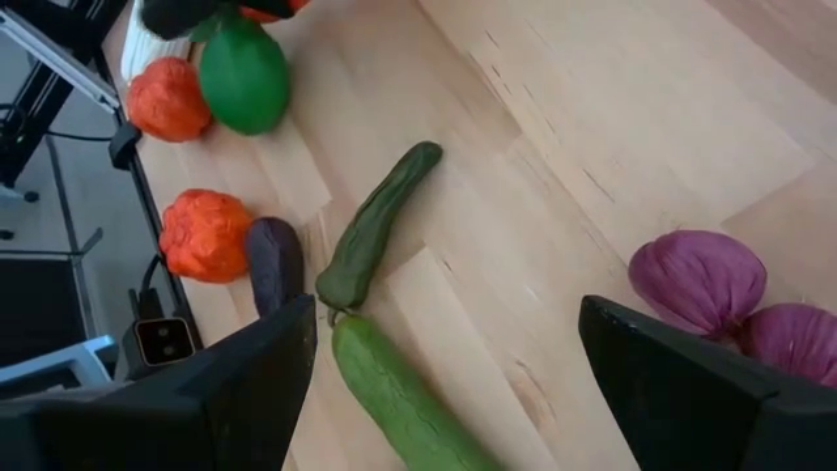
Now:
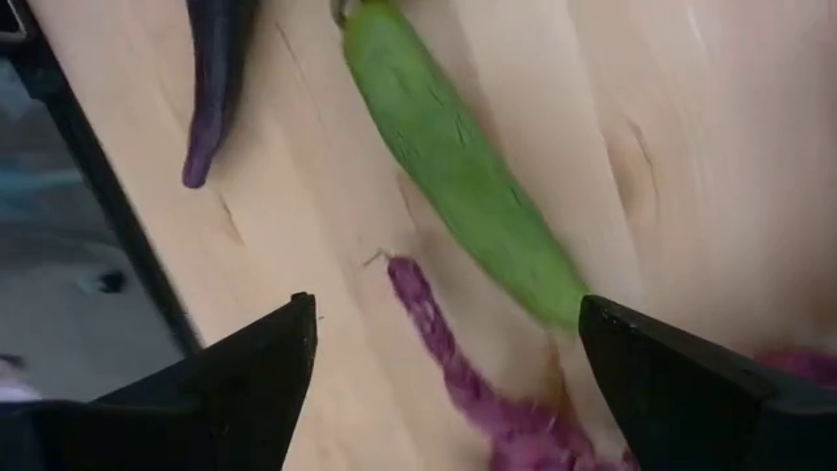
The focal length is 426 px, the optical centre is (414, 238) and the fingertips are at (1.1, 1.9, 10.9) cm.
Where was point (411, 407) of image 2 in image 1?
out of view
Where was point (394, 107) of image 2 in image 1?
[356, 378]
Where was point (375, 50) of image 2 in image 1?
[345, 346]
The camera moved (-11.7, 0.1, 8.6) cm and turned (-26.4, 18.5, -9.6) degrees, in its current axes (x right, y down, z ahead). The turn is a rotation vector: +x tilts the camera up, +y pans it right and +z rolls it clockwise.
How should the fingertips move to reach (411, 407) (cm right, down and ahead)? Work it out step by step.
In image 1: out of view, so can't triangulate
Depth ~ 23.4 cm
Right of the camera = (x - centre x) * depth / focal length = (411 - 414) * 23.4 / 426 = -0.2 cm
Down from the camera = (y - centre y) * depth / focal length = (407 - 238) * 23.4 / 426 = 9.3 cm
Offset = (right, down, depth) - fingertips = (-0.2, 9.3, 23.4) - (1.1, 1.9, 10.9) = (-1.3, 7.4, 12.5) cm
If I closed now, would that point be between the fingertips? no
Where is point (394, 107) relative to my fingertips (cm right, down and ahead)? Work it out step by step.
In image 1: (356, 378)
Lens distortion: small
Corrected for the turn = (356, 378) rotated by (26.4, -18.5, 9.6) degrees = (199, 155)
Parallax in x = 199 - 394 = -195 px
Pixels from centre = 199 - 414 = -215 px
Depth = (focal length * move right - pixels from centre * move ahead) / parallax = (426 * (-11.7) - (-215) * 8.6) / (-195) = (-4984.2 - (-1849)) / (-195) = -3135.2 / (-195) = 16.1 cm
Right of the camera = (x - centre x) * depth / focal length = (394 - 414) * 16.1 / 426 = -0.8 cm
Down from the camera = (y - centre y) * depth / focal length = (107 - 238) * 16.1 / 426 = -5.0 cm
Offset = (right, down, depth) - fingertips = (-0.8, -5.0, 16.1) - (1.1, 1.9, 10.9) = (-1.9, -6.9, 5.2) cm
If I closed now, would that point be between the fingertips? no
